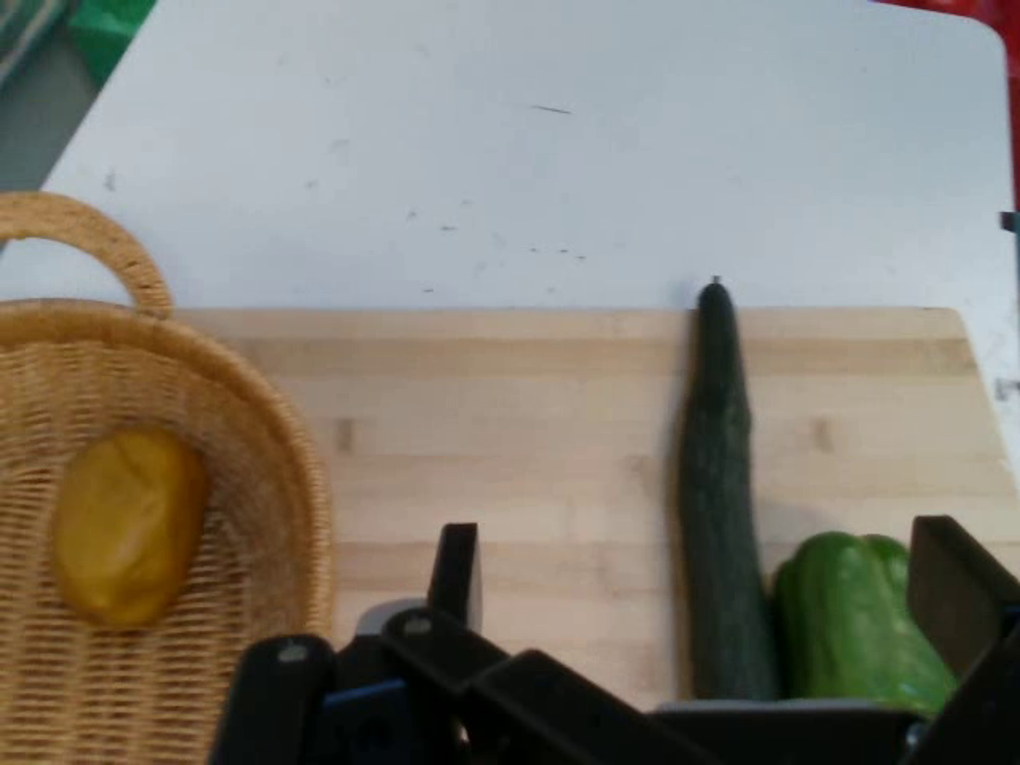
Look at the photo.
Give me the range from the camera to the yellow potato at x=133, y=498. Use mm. 405 mm.
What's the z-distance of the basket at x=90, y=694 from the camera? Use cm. 42.0 cm.
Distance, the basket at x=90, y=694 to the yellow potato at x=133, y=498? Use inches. 3.6 in.
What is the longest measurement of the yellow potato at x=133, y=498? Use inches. 3.3 in.
